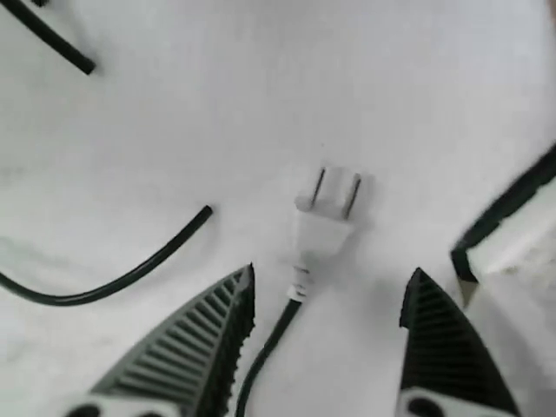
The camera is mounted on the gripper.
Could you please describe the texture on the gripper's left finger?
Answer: The left finger has a row of parallel ridges along it.
Which is nearer to the camera, would you say: the worktop at (261, 87) or the spot at pixel (178, 341)?
Answer: spot at pixel (178, 341)
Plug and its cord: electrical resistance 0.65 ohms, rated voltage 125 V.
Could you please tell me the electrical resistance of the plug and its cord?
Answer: The electrical resistance of the plug and its cord is 0.65 ohms.
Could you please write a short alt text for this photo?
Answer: A white two-pronged plug on a black cord lies on a pale surface near an open black gripper.
camera to the white plug at (326, 218) distance pls
Report lengths in cm. Digits only.
Answer: 14.6
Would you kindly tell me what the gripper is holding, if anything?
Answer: The gripper isn't holding anything.
